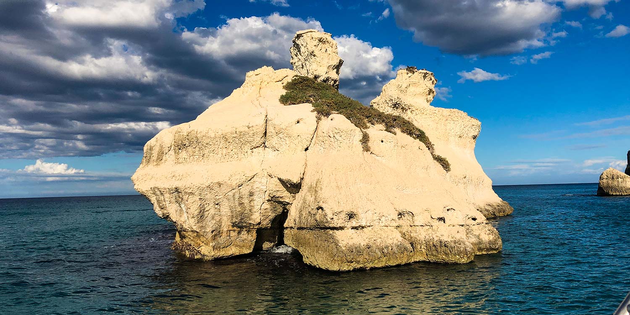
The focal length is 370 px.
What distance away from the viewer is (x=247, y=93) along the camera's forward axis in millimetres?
25781

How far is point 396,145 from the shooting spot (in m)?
20.5

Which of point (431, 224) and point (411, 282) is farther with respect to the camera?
point (431, 224)

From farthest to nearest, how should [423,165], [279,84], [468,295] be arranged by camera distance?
[279,84]
[423,165]
[468,295]

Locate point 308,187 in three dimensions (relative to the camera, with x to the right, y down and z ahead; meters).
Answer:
(-0.32, 1.49, 18.17)

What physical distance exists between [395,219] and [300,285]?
18.5ft

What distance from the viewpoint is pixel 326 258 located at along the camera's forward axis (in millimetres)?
16344

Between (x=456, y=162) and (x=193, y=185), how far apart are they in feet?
85.4

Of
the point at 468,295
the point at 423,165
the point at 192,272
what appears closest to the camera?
the point at 468,295

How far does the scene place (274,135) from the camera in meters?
20.8

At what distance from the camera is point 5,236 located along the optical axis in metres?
36.0

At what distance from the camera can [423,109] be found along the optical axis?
37.1 metres

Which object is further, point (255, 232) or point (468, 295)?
point (255, 232)

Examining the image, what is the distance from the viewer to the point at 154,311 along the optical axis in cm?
1277

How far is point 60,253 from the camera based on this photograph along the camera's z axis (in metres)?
24.9

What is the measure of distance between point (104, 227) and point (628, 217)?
52572mm

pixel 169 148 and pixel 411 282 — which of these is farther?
pixel 169 148

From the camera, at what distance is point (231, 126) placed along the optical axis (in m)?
21.1

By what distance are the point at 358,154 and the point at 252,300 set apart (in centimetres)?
909

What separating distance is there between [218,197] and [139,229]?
2331 centimetres

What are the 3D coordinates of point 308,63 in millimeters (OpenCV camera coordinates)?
(-502, -7273, 28156)

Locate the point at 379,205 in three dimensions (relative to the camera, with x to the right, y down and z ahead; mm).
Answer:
(3069, 2269, 17375)

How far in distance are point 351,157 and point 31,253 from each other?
77.2ft
